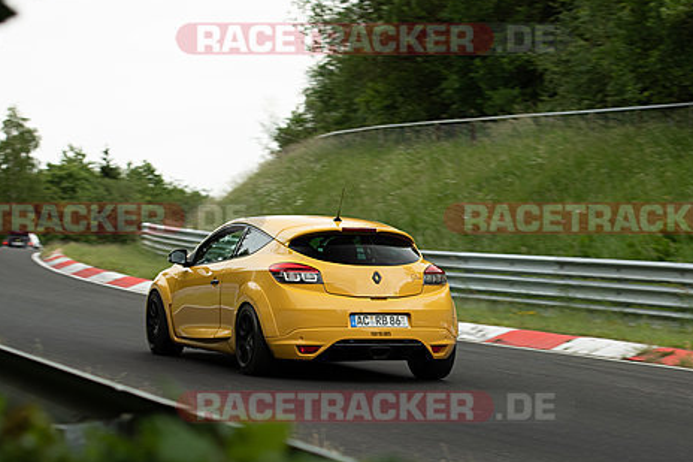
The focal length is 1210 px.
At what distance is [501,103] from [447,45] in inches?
99.6

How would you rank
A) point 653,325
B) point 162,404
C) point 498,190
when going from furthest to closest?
point 498,190
point 653,325
point 162,404

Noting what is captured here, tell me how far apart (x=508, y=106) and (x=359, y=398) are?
26062 mm

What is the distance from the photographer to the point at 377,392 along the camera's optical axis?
33.6ft

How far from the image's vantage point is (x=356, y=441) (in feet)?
26.3

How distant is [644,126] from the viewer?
897 inches

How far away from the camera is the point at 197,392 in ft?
31.0

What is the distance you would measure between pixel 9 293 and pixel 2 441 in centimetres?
1793

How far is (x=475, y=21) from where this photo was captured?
123 feet

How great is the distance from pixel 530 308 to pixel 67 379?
48.2ft

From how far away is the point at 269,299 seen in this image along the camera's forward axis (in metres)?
10.5

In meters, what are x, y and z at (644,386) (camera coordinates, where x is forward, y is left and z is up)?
(11.30, -2.80, -1.46)

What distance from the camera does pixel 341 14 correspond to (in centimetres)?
3814

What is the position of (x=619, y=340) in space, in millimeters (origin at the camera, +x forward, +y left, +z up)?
(15450, -3495, -1398)

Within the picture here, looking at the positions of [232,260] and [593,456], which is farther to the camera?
[232,260]

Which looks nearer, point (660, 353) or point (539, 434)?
point (539, 434)

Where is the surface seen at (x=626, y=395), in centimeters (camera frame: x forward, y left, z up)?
(1068, -249, -146)

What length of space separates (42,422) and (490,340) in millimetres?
13908

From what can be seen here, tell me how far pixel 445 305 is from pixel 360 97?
28.5 m

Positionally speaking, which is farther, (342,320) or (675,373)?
(675,373)

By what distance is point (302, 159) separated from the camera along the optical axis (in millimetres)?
34265

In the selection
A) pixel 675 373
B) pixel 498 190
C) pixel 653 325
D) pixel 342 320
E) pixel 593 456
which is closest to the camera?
pixel 593 456

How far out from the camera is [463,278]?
20224 millimetres
